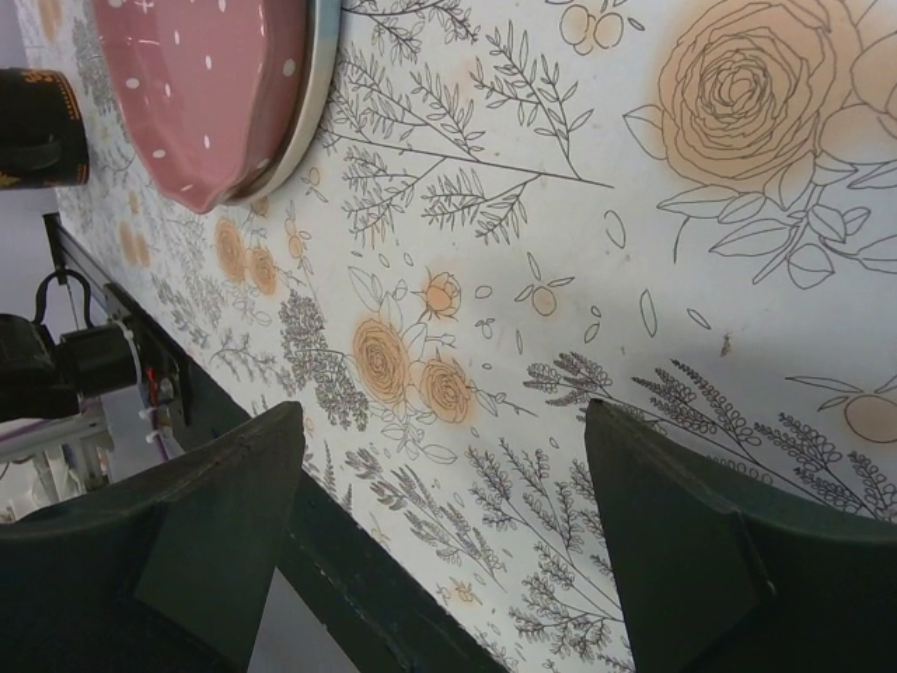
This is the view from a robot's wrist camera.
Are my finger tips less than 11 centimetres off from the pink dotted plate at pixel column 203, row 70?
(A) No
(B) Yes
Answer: (A)
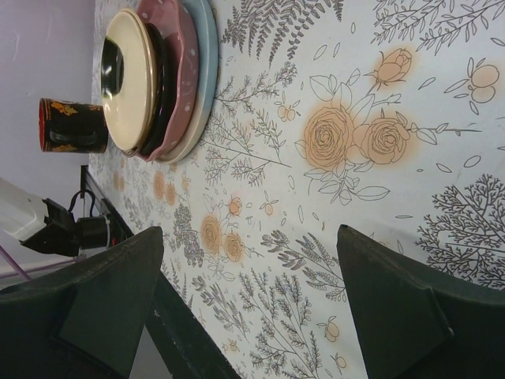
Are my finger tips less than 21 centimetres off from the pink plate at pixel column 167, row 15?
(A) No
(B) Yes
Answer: (A)
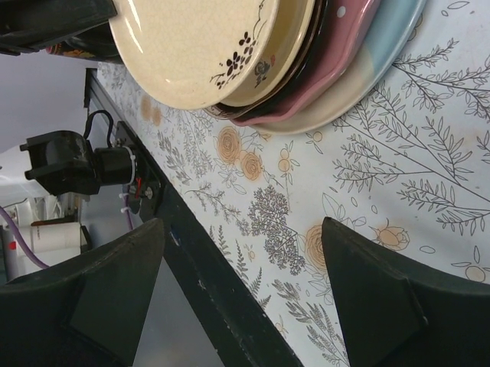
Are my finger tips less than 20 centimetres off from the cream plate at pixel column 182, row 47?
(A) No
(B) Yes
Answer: (B)
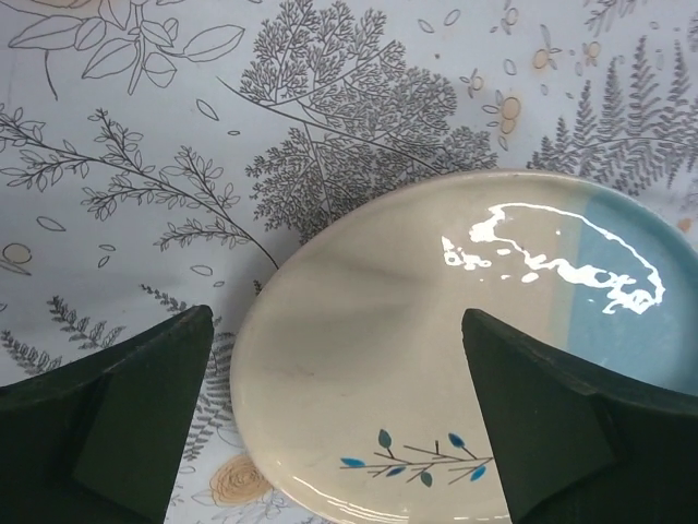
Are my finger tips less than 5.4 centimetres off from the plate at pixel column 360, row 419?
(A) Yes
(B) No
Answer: (B)
